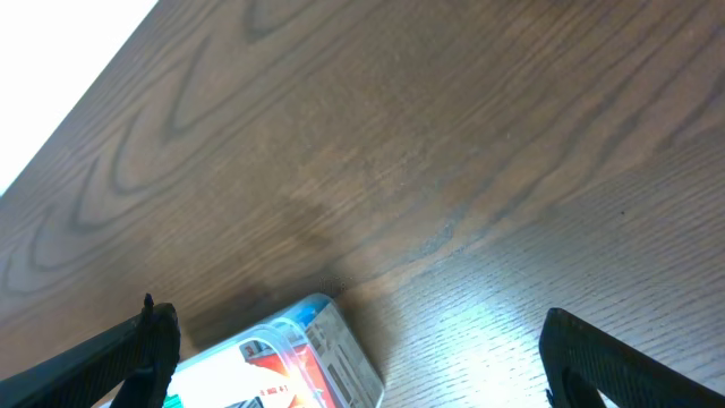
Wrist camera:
1. camera distance: the point at (400, 269) less than the point at (675, 179)? (yes/no)
no
2. Distance of the point at (644, 16) from the lens?
224 mm
3. I want to know how far the point at (165, 316) is from the camera.
91 mm
4. Could you check which is nearer to the camera, the point at (177, 211) or the point at (605, 220)?
the point at (605, 220)
5. How far into the scene is the point at (332, 76), counting from the camera?
300 mm
6. What distance is there between the point at (644, 16) and the point at (332, 76)?
211 mm
